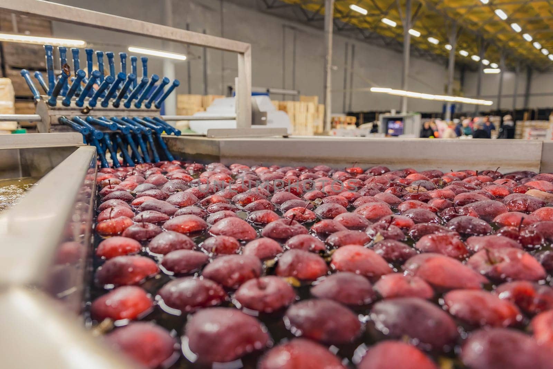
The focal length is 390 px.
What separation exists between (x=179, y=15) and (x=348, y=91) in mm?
10911

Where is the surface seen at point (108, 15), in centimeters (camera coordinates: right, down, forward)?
(-135, -136, 313)

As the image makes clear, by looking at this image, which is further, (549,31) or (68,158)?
(549,31)

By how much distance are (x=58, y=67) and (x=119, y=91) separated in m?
7.13

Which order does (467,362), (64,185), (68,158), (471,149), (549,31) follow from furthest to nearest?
(549,31) → (471,149) → (68,158) → (64,185) → (467,362)

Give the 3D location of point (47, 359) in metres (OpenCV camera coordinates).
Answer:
(-0.28, 0.21, 0.47)

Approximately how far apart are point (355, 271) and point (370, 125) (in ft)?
48.8

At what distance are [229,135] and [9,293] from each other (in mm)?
3579

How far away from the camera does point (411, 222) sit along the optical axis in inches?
63.8

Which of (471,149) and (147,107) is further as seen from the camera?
(147,107)

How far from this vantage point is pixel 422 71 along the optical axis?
2753 cm

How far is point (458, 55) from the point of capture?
1118 inches

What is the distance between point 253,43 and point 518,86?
995 inches

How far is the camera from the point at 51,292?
592 mm

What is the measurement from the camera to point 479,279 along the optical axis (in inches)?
43.1

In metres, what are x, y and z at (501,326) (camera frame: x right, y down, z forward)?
(0.52, 0.33, 0.89)

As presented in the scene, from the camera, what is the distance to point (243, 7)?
14.9 meters

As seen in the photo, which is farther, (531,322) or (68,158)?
(68,158)

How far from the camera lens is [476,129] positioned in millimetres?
10461

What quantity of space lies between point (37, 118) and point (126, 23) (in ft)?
3.83

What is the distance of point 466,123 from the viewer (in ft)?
43.3

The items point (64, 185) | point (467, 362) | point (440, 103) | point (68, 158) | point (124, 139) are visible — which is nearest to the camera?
point (467, 362)

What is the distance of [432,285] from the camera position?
108cm
